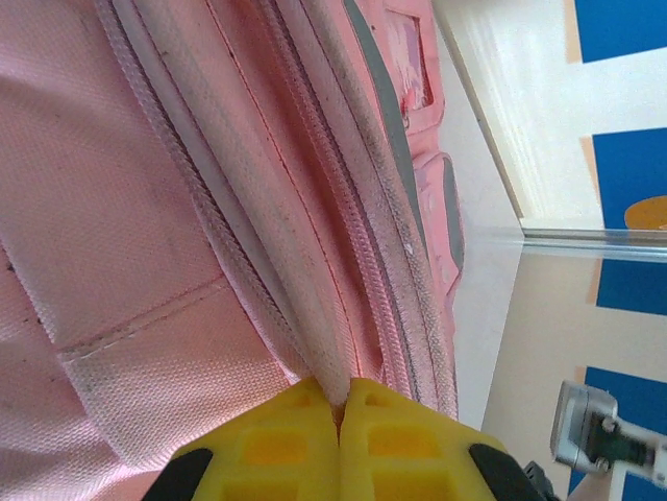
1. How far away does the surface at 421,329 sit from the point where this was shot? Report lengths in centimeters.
about 9.8 cm
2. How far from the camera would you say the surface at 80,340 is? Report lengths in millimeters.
about 87 mm
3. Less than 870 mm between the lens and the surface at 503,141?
yes
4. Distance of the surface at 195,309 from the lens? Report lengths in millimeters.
about 100 mm
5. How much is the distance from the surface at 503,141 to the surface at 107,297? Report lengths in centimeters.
about 65.9 cm
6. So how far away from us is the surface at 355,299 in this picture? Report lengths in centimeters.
about 9.6 cm
